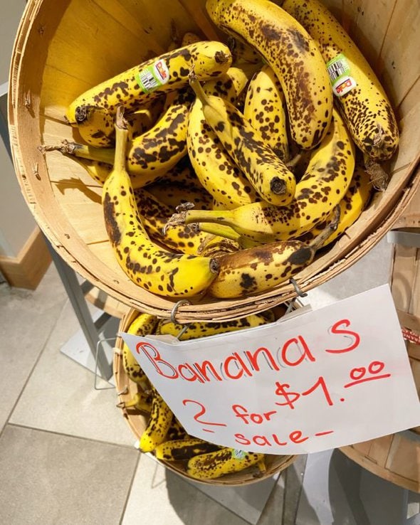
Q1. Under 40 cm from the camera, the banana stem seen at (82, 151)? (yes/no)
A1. No.

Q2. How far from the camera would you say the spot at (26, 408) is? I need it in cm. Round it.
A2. It's about 102 cm away.

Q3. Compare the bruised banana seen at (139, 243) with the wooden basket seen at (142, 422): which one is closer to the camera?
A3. Looks like the bruised banana.

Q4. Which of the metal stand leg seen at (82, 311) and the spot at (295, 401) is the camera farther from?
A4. That would be the metal stand leg seen at (82, 311).

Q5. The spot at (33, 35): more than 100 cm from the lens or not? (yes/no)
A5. No.

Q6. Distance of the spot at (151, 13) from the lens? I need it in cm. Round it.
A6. Somewhere near 67 cm.

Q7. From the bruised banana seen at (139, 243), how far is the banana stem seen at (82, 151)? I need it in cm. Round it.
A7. That's roughly 13 cm.

